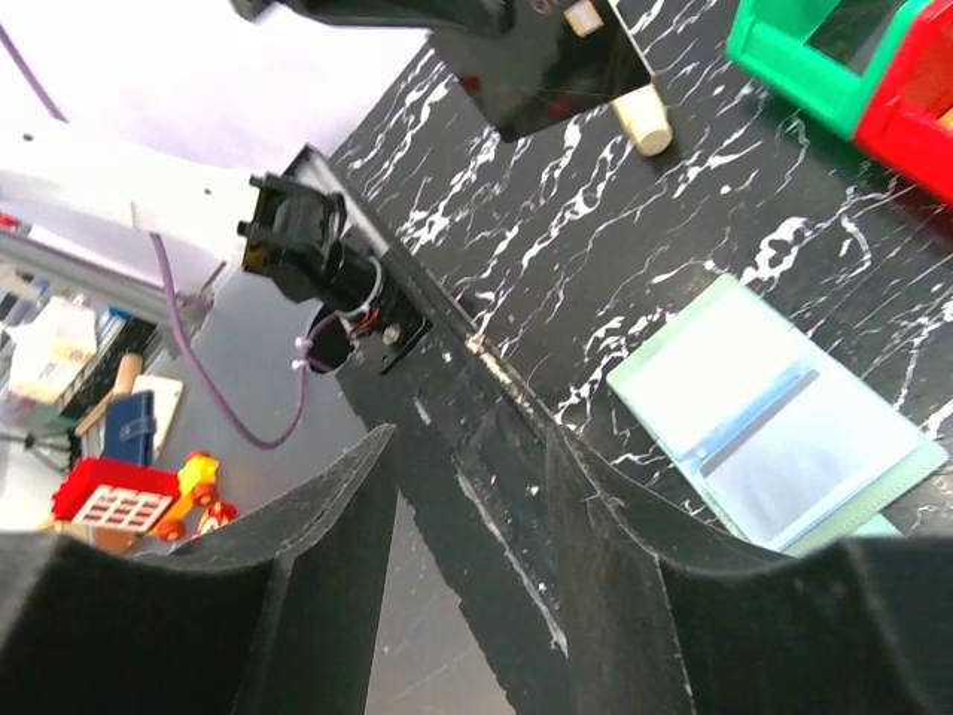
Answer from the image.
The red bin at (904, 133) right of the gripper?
Yes.
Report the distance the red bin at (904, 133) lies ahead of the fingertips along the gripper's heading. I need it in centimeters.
Around 20.7cm forward.
